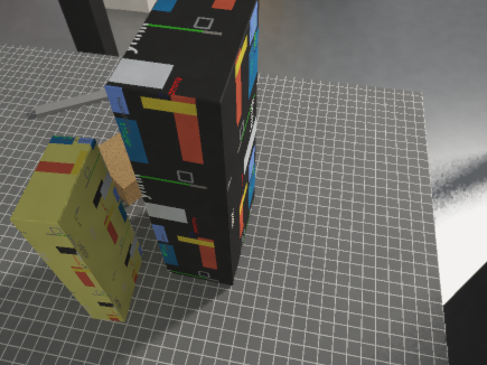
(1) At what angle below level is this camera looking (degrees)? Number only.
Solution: 55
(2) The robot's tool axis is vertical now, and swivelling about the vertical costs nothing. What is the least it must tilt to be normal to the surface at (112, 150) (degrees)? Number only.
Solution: 0
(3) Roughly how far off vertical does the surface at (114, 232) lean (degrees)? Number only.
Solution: 0
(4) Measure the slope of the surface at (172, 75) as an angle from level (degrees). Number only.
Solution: 0
